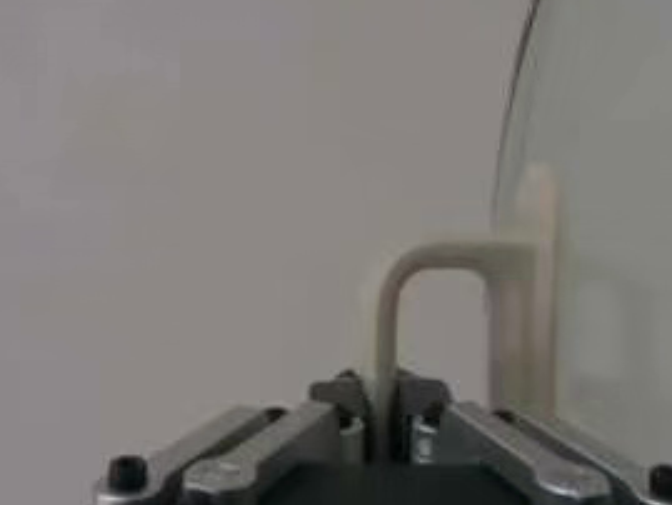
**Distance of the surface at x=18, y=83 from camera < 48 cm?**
No

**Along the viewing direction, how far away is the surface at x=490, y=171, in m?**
Somewhere near 0.572 m.

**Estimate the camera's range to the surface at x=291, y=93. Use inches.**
The camera is 22.8 in from the surface at x=291, y=93.

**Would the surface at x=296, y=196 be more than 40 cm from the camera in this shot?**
Yes

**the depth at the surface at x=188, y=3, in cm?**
The surface at x=188, y=3 sits about 58.0 cm away.

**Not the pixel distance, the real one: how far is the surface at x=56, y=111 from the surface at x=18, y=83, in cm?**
Around 3.6 cm.

